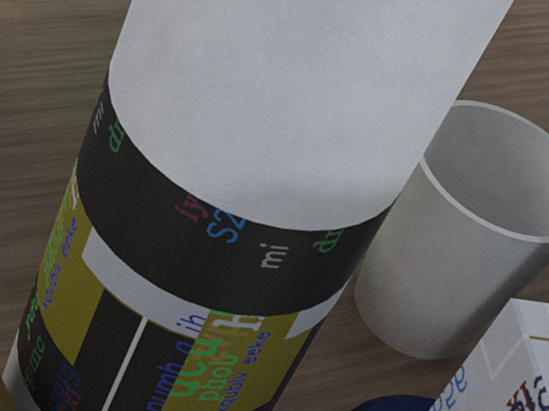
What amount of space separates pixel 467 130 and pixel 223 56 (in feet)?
0.81

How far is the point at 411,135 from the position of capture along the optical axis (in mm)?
326

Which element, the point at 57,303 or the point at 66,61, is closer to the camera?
the point at 57,303

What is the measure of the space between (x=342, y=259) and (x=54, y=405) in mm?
108

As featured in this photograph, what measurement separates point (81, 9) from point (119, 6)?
0.069ft

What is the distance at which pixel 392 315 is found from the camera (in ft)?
1.74

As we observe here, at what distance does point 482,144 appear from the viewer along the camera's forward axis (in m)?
0.54

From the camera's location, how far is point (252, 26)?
297mm

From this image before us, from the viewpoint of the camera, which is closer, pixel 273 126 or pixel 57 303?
pixel 273 126

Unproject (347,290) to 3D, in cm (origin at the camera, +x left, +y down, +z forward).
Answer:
(-3.1, 3.6, 55.5)

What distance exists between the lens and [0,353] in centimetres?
47.1

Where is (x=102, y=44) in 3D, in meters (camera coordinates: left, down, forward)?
(0.080, -0.075, 0.613)

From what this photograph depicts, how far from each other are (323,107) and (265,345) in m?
0.09

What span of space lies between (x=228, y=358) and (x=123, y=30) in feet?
0.32

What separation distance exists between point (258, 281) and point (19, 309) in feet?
0.55

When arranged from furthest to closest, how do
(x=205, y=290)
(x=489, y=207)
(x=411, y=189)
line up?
(x=489, y=207) → (x=411, y=189) → (x=205, y=290)

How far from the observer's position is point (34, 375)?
16.12 inches

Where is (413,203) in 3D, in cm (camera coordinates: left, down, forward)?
(-5.2, -0.1, 49.5)

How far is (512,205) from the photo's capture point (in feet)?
1.79

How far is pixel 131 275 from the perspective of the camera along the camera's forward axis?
14.07 inches

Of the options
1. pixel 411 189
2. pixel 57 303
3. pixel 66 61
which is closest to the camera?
pixel 57 303

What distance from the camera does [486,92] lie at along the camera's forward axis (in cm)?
69.6

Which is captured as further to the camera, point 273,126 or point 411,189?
point 411,189
